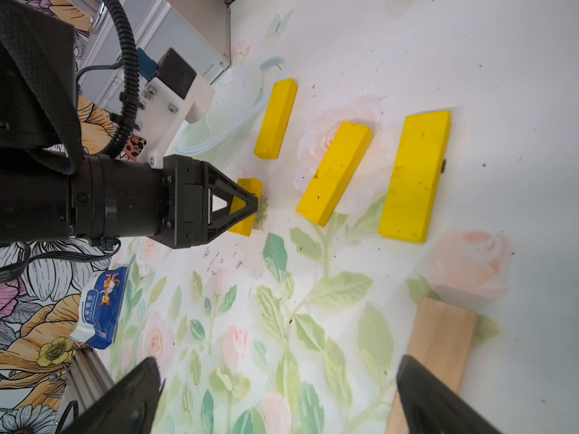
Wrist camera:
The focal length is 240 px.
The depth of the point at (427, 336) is 153 millimeters.
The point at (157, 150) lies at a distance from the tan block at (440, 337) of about 232 millimeters.
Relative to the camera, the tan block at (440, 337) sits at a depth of 150 millimeters.
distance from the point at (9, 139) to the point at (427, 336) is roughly 261 millimeters
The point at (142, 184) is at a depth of 181 millimeters.
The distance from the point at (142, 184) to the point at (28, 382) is 662 millimeters.
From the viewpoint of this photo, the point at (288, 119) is 306 millimeters away.
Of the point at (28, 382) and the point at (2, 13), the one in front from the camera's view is the point at (2, 13).
